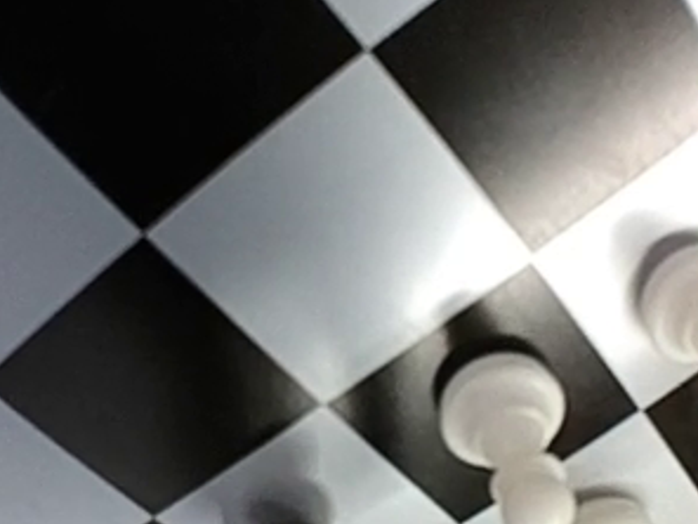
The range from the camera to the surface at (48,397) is 10 cm.
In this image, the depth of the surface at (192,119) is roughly 8 cm.
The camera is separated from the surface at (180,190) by 8 cm.
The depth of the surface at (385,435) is 10 cm.
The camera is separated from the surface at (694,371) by 10 cm.
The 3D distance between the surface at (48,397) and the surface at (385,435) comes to 4 cm.
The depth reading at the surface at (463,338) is 10 cm.
